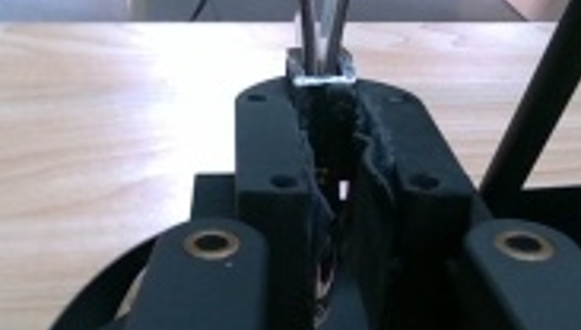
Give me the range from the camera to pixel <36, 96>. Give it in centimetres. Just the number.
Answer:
29.7
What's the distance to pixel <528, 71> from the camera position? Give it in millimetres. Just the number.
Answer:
385
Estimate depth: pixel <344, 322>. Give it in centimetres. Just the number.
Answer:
22.6
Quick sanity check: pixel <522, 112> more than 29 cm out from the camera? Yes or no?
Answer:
no
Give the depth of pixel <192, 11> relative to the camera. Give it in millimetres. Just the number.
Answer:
1674
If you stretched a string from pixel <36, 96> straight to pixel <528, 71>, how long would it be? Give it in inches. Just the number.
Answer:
10.2
